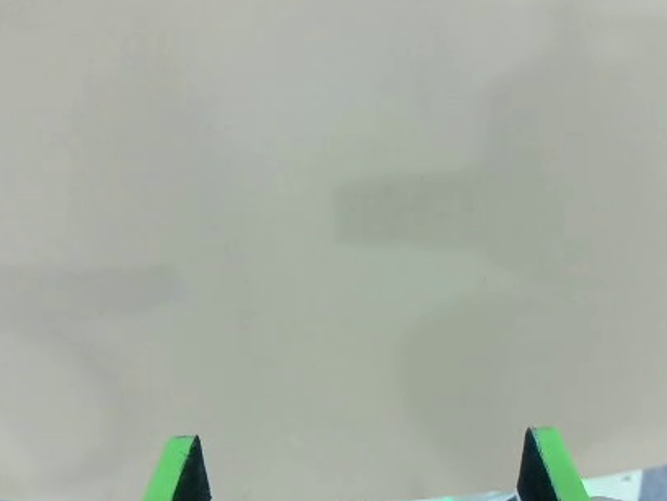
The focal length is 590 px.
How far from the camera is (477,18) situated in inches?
10.02

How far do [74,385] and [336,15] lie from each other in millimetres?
279

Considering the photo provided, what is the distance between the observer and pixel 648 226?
10.94 inches

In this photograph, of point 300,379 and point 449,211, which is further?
point 300,379

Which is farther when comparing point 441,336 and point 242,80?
point 441,336

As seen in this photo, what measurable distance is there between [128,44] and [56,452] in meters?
0.290

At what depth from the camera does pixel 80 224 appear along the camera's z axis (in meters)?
0.315

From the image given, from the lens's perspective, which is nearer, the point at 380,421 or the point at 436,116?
the point at 436,116

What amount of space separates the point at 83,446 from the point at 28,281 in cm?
12.7

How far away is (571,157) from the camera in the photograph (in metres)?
0.272

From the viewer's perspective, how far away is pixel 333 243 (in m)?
0.302

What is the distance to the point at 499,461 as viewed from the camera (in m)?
0.340

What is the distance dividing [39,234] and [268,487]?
216 millimetres

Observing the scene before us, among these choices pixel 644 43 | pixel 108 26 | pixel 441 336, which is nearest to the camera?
pixel 644 43

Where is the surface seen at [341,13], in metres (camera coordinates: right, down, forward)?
(0.003, -0.110, 0.261)

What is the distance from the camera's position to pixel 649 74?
251 millimetres

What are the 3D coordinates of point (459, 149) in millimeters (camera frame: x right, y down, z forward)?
(60, -49, 278)

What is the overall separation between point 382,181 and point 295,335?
0.323 ft

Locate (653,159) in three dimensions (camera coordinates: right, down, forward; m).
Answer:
(0.160, -0.047, 0.266)

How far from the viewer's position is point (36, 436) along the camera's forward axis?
15.02 inches

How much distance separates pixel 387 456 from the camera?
13.71 inches

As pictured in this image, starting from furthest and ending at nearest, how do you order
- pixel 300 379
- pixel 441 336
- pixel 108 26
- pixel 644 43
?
pixel 300 379 → pixel 441 336 → pixel 108 26 → pixel 644 43

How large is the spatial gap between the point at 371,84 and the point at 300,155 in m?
0.049
